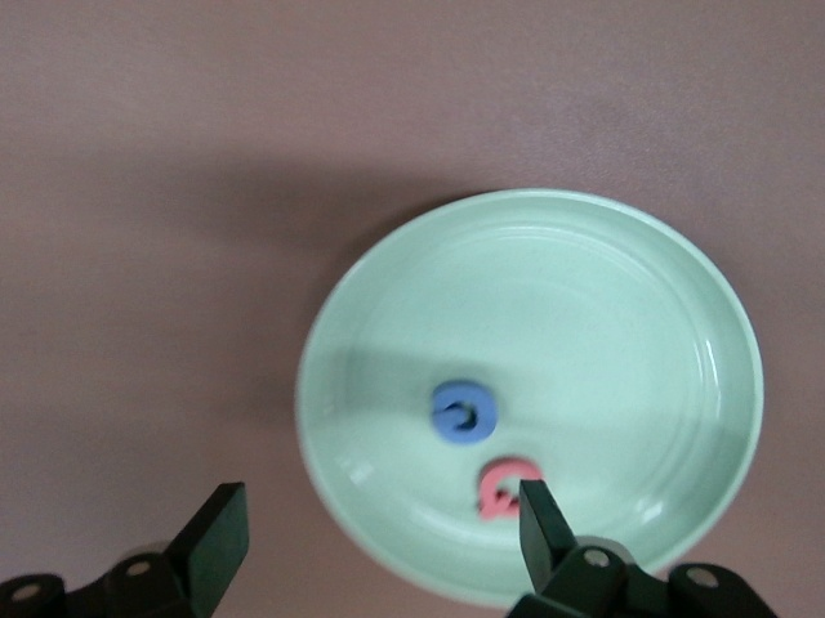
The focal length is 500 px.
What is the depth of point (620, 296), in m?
0.218
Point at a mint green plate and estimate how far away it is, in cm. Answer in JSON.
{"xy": [672, 282], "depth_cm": 21.0}
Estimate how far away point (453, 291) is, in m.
0.224
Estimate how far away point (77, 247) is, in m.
0.234
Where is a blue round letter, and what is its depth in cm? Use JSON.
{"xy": [462, 411], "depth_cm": 23.4}
